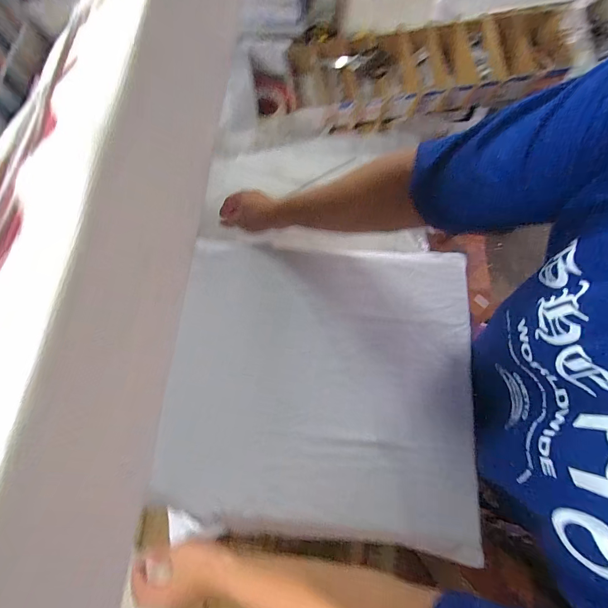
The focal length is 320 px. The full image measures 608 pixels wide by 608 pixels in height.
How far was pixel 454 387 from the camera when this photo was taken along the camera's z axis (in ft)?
1.483

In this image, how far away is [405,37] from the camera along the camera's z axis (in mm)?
718

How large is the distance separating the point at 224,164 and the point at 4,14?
20.53 inches

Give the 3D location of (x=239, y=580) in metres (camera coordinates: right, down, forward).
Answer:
(-0.071, 0.302, 0.346)

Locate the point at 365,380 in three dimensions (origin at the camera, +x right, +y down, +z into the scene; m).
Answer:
(0.090, 0.112, 0.467)

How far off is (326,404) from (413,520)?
0.173 metres

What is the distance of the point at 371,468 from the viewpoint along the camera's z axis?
42.3 cm

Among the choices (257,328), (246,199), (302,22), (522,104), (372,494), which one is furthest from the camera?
(302,22)

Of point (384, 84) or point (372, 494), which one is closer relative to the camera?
point (372, 494)

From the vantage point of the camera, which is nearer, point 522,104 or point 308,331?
point 522,104

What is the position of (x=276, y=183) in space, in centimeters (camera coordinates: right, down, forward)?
(-6.3, -27.3, 72.0)

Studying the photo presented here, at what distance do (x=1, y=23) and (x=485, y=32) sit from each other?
1048 millimetres

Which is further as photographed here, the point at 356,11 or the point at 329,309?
the point at 356,11

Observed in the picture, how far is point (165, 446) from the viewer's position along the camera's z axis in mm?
415

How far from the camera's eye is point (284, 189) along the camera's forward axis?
726 mm

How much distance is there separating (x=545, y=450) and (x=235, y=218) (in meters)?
0.505

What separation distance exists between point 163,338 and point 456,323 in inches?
17.11

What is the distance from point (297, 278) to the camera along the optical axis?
49.6cm

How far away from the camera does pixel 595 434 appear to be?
0.215 metres

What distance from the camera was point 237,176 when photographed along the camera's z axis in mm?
695

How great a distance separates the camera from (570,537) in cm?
21.1

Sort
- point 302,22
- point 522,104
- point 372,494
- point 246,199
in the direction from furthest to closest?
point 302,22 > point 246,199 > point 372,494 > point 522,104

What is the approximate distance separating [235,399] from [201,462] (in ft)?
0.290
